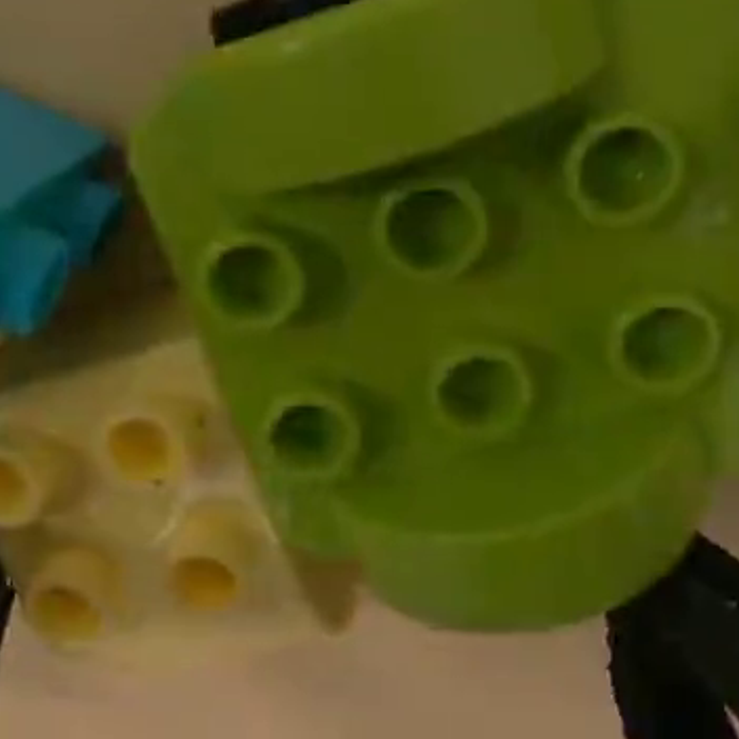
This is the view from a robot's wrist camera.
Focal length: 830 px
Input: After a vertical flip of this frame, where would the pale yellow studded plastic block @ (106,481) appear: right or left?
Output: left
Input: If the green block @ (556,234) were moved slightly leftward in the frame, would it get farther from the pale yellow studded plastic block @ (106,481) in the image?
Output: no
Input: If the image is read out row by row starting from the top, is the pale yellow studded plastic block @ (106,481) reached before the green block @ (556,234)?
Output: no
